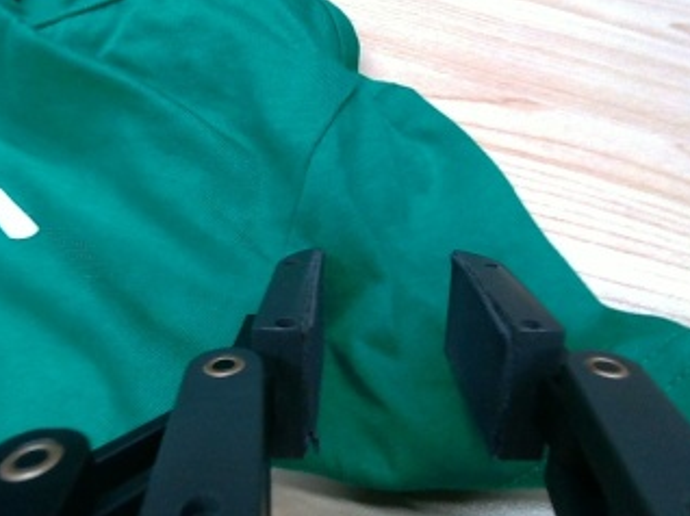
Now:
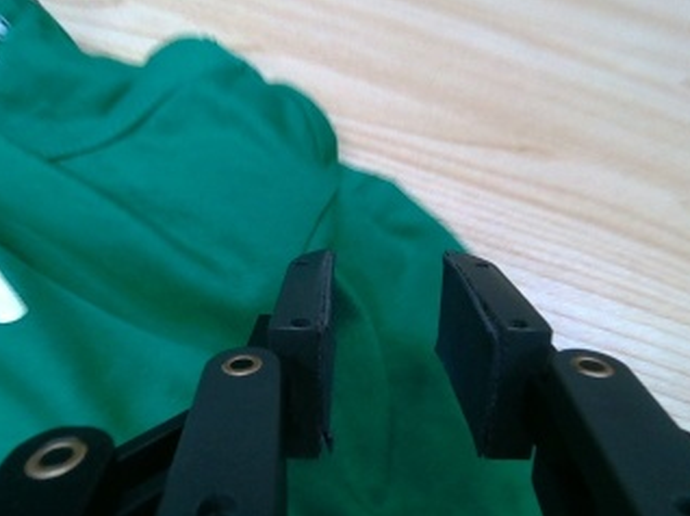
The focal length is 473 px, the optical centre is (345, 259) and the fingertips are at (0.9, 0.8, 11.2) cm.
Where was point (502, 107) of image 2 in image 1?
[484, 59]
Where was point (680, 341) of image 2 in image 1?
[682, 287]
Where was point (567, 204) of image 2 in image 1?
[557, 154]
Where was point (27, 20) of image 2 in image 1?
out of view
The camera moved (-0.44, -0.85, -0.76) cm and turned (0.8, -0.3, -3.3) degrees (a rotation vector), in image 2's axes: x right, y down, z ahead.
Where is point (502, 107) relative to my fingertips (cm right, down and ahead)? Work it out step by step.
Same point in image 1: (484, 59)
Lens distortion: small
Without the rotation = (484, 59) rotated by (-0.8, 0.3, 3.3) degrees = (497, 75)
Shift in y = 75 - 107 = -32 px
Pixels from centre = 75 - 259 = -184 px
Depth = (focal length * move down - pixels from centre * move ahead) / shift = (473 * (-0.85) - (-184) * (-0.76)) / (-32) = (-402.05 - 139.84) / (-32) = -541.89 / (-32) = 16.9 cm
Right of the camera = (x - centre x) * depth / focal length = (502 - 345) * 16.9 / 473 = 5.6 cm
Down from the camera = (y - centre y) * depth / focal length = (107 - 259) * 16.9 / 473 = -5.4 cm
Offset = (right, down, depth) - fingertips = (5.6, -5.4, 16.9) - (0.9, 0.8, 11.2) = (4.7, -6.2, 5.7) cm
Is that point where the fingertips would close? no
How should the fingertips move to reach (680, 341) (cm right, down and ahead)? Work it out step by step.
Same point in image 1: (682, 287)
Lens distortion: small
Without the rotation = (682, 287) rotated by (-0.8, 0.3, 3.3) degrees = (684, 313)
Shift in y = 313 - 341 = -28 px
Pixels from centre = 313 - 259 = 54 px
Depth = (focal length * move down - pixels from centre * move ahead) / shift = (473 * (-0.85) - 54 * (-0.76)) / (-28) = (-402.05 - (-41.04)) / (-28) = -361.01 / (-28) = 12.9 cm
Right of the camera: about 9.3 cm
Down from the camera: about 2.3 cm
Offset = (right, down, depth) - fingertips = (9.3, 2.3, 12.9) - (0.9, 0.8, 11.2) = (8.4, 1.5, 1.7) cm
Is that point where the fingertips would close? no
